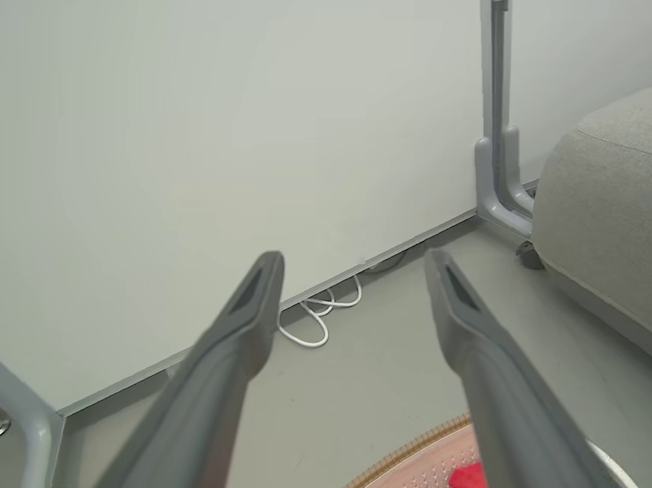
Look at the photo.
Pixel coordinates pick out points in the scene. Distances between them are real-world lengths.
spatial distance the spot at <564, 70> to the spot at <79, 483>: 122.0 cm
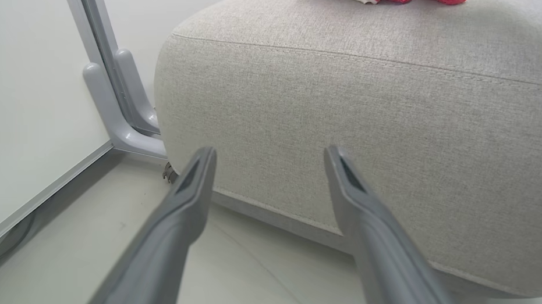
spatial distance the grey frame post at <113, 76> to the spot at <385, 296>: 66.3 cm
